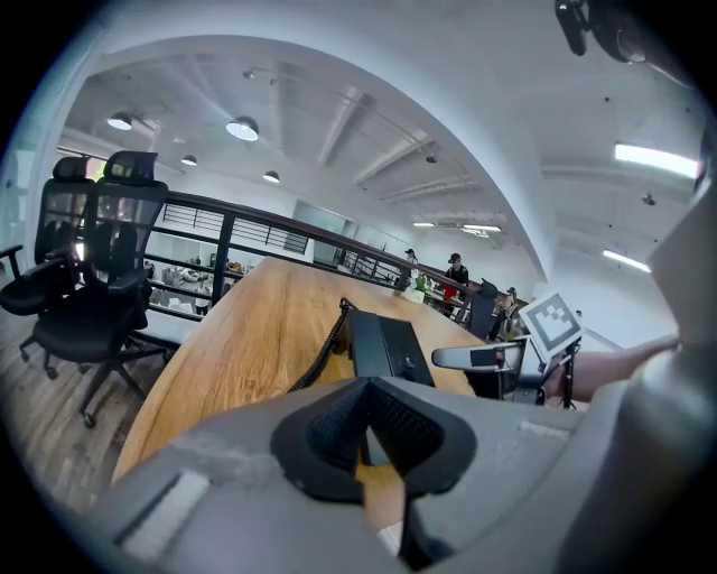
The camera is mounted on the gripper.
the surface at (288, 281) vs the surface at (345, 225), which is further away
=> the surface at (345, 225)
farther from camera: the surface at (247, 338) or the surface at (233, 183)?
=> the surface at (233, 183)
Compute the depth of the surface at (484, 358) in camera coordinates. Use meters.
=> 0.17 metres
